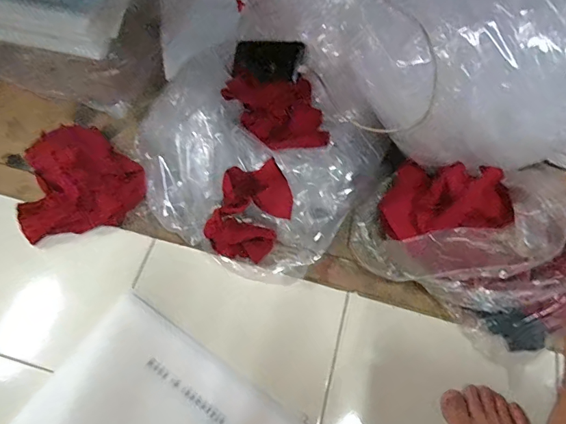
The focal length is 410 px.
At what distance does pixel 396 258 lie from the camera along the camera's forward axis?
22.56 inches

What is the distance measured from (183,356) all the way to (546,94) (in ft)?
1.74

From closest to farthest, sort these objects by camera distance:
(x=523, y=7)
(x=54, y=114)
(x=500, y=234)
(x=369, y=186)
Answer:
(x=523, y=7) < (x=500, y=234) < (x=369, y=186) < (x=54, y=114)

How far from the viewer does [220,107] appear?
1.937 feet

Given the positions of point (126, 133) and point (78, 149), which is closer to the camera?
point (78, 149)

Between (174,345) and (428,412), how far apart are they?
0.35m

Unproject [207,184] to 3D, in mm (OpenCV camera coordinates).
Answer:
(-108, -38, 583)

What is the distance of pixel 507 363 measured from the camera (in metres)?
0.57

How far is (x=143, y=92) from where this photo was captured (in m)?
0.71

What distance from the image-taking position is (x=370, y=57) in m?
0.48

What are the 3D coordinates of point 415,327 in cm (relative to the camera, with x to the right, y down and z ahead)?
(19.0, 16.7, 59.0)

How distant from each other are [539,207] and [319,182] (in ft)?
0.88

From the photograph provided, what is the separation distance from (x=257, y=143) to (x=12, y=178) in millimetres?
413

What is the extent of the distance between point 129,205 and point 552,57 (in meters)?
0.57

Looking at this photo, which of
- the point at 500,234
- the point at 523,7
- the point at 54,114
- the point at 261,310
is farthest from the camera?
the point at 54,114

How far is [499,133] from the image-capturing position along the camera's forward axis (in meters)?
0.50

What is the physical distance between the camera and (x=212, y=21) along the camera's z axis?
0.79 m

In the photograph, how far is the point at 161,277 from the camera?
58.7 cm

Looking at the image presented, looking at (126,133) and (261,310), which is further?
(126,133)

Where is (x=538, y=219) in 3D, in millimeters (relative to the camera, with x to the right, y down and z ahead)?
(297, 8, 477)

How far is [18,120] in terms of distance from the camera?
2.300 ft

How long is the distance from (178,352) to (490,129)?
48.3 cm

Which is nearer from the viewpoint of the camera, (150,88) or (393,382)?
(393,382)
